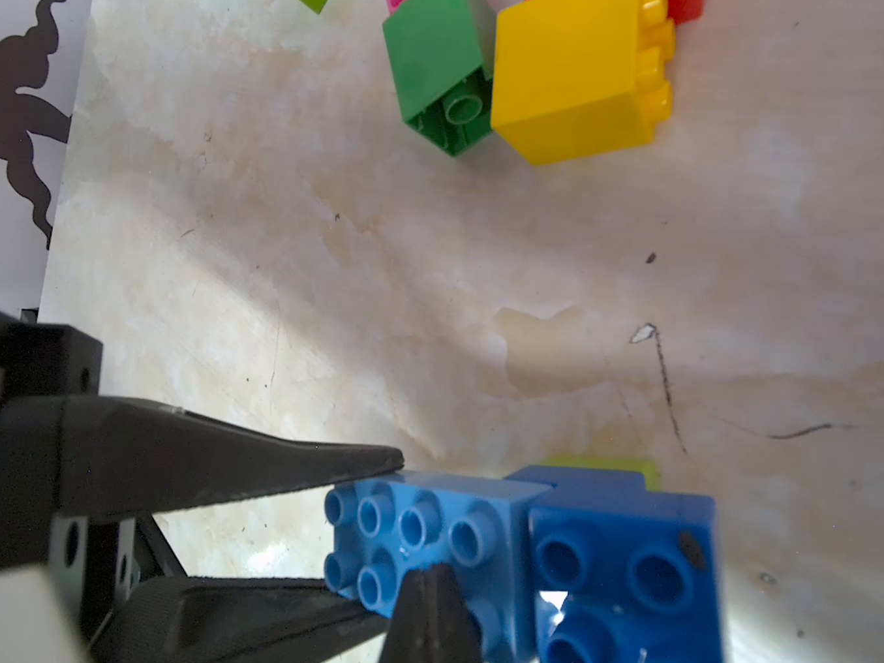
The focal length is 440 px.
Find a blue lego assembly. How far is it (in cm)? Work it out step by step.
Pixel: (631, 642)
Opposite edges: (534, 609), (718, 596)
Span in the image = sqrt((718 - 534)**2 + (609 - 596)**2) = 184 px
Physical span ~ 3.1 cm
Distance from the camera = focal length * physical span / span in the image = 440 * 3.1 / 184 = 7.4 cm
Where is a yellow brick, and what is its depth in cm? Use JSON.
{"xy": [587, 41], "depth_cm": 11.4}
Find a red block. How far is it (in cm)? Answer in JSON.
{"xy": [683, 6], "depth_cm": 12.3}
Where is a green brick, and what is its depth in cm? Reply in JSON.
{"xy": [440, 30], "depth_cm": 14.2}
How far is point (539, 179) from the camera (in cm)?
15.3
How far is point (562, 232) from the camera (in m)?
0.148
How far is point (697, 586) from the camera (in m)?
0.071
